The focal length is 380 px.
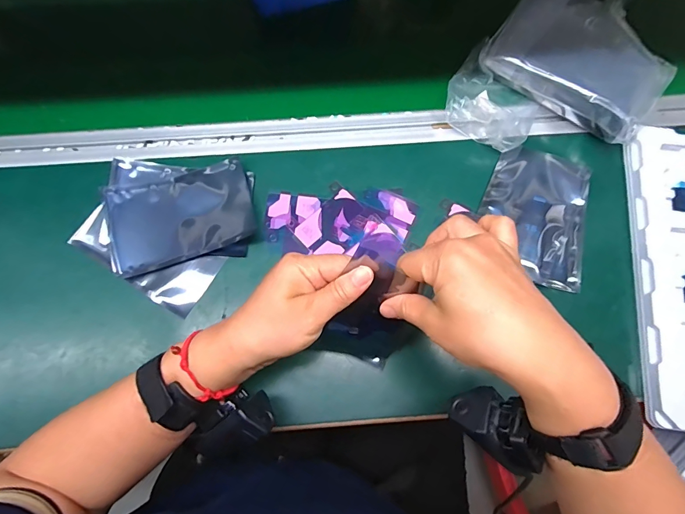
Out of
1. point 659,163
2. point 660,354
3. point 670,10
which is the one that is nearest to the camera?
point 660,354

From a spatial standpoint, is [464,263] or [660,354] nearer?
[464,263]

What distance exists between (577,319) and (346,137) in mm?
319

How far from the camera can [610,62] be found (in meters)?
0.431

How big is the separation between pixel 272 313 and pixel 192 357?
6.9 centimetres

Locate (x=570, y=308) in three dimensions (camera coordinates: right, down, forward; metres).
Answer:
(0.236, 0.054, 0.393)

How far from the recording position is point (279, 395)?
35.6cm

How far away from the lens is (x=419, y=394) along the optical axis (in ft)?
1.197

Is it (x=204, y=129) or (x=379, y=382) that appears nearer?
(x=379, y=382)

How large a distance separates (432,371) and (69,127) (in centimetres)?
48.7

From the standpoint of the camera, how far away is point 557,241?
0.406m

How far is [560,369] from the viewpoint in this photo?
198 mm

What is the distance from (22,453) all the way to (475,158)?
0.504 metres

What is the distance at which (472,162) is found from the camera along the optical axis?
44.3cm

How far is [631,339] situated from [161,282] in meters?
0.483

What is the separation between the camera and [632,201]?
41.9 centimetres

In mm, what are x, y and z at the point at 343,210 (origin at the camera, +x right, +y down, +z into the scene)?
(1, -49, 414)

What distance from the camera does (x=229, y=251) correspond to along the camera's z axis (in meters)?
0.387

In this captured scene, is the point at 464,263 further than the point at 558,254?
No

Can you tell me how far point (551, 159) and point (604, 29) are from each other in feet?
0.504

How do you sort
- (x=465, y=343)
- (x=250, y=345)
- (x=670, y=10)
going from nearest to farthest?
(x=465, y=343) → (x=250, y=345) → (x=670, y=10)

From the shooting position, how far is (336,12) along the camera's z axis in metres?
0.568

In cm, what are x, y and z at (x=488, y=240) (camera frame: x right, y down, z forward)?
(9.1, -0.9, 23.9)
